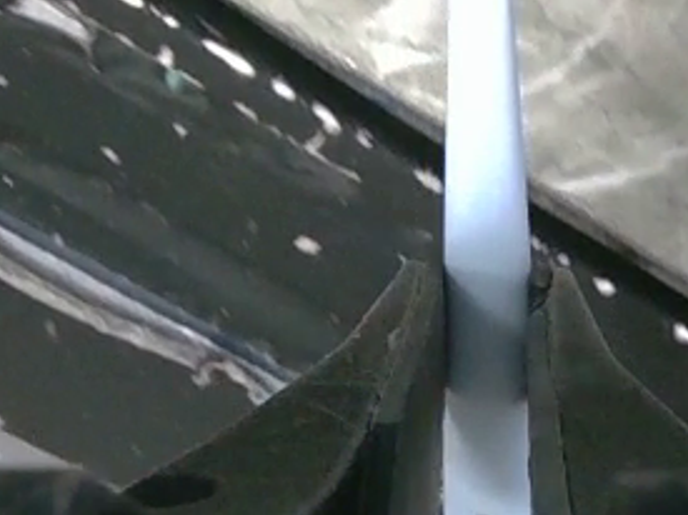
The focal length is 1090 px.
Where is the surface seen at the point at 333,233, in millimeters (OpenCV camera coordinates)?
(-1, -5, 218)

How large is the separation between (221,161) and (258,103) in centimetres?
1.6

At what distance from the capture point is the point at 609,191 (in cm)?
19.9

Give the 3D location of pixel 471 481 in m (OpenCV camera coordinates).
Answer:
(0.017, 0.029, 0.144)

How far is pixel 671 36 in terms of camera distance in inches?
7.04

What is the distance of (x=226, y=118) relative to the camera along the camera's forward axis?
8.25 inches

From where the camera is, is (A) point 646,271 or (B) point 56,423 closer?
(A) point 646,271

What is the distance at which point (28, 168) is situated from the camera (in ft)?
0.741

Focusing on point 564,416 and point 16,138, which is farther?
point 16,138

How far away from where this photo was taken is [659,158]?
19.3 centimetres

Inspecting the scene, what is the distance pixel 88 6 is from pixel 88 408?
96mm

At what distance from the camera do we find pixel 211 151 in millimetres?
214

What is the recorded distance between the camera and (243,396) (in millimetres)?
244

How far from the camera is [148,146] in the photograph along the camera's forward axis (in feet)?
0.711

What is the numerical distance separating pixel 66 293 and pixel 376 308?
0.131m

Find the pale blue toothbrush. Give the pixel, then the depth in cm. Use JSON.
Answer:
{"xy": [476, 26], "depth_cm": 12.2}
